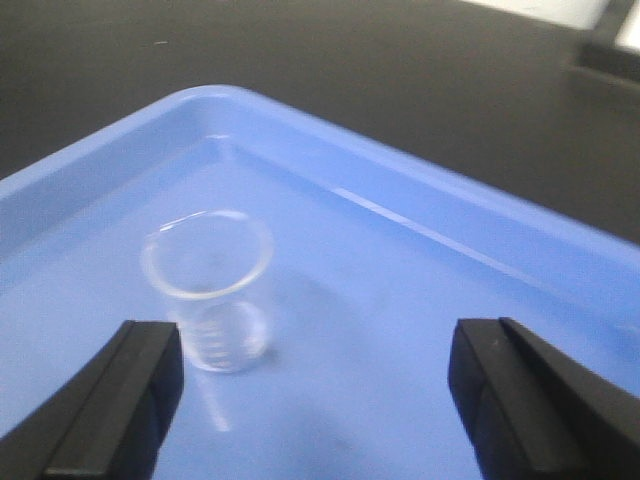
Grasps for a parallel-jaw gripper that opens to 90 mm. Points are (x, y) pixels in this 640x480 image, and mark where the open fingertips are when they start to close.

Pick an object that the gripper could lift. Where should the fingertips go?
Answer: [[141, 230], [223, 283]]

